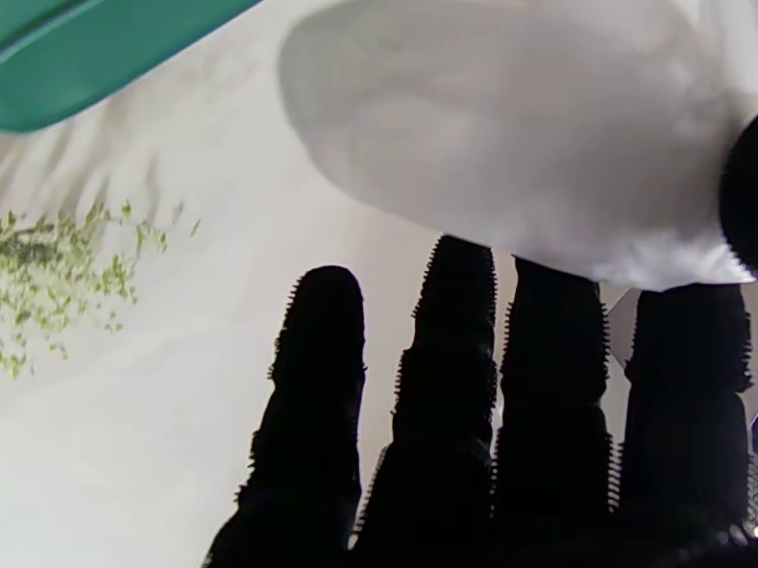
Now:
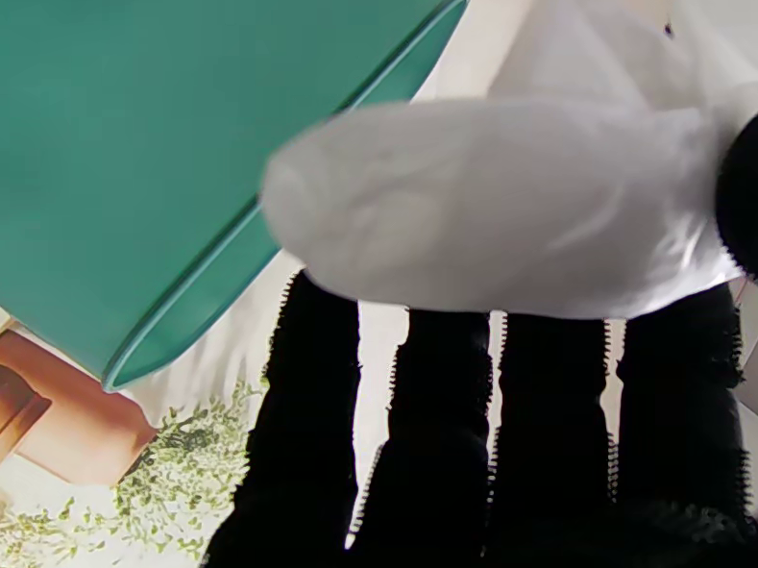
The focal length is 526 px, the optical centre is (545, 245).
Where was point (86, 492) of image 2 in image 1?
out of view
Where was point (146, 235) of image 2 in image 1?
out of view
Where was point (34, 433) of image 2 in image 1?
out of view
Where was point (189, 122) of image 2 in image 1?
out of view
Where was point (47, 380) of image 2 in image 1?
out of view
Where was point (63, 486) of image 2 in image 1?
out of view
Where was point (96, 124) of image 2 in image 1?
out of view
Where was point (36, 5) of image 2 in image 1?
out of view
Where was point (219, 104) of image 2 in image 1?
out of view
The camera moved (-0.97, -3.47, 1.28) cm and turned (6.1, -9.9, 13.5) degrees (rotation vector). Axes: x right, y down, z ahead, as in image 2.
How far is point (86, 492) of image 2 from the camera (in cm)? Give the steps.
In image 1: out of view, so can't triangulate
Depth by eye ~ 46.4 cm
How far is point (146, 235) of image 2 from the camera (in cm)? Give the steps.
In image 1: out of view, so can't triangulate
Depth by eye ~ 19.2 cm
